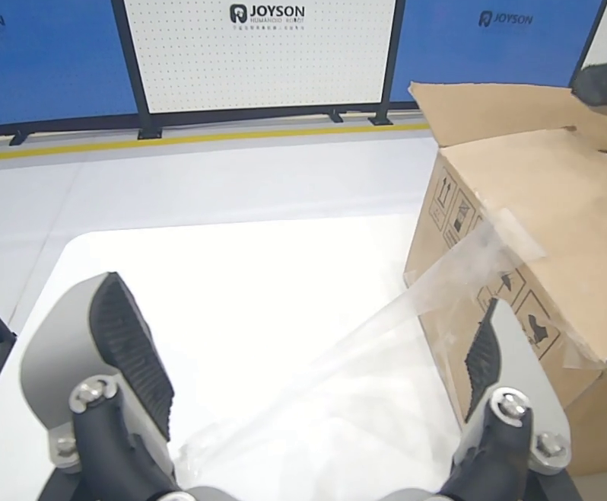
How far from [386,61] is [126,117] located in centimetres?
157.1

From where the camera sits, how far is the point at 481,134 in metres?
0.346

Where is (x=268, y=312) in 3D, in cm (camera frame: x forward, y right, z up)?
(38.4, -3.6, -6.6)

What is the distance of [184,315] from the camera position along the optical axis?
37.7 cm

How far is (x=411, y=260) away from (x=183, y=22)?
2048 millimetres

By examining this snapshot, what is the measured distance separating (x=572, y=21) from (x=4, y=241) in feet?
11.195

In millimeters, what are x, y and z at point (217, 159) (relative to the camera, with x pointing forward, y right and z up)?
(2005, -464, 490)

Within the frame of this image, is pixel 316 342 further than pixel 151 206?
No

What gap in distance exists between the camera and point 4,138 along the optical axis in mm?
2125

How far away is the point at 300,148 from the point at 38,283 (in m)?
1.453

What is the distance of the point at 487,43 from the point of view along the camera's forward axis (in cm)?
234.7

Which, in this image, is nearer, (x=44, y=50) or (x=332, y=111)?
(x=44, y=50)

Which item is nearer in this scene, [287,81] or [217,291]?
[217,291]

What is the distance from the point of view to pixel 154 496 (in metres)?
0.062

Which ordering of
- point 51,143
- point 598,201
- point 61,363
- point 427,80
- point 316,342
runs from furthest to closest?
1. point 427,80
2. point 51,143
3. point 316,342
4. point 598,201
5. point 61,363

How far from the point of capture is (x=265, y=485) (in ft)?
0.835

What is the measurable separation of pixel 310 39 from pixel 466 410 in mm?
2257

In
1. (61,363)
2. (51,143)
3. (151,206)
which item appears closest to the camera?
(61,363)

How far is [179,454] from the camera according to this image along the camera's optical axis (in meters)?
0.270

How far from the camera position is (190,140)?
7.151ft

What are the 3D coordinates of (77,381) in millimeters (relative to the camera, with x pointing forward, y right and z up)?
(77, -50, -29)

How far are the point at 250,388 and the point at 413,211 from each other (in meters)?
1.487

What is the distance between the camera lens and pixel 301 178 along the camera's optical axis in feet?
6.142
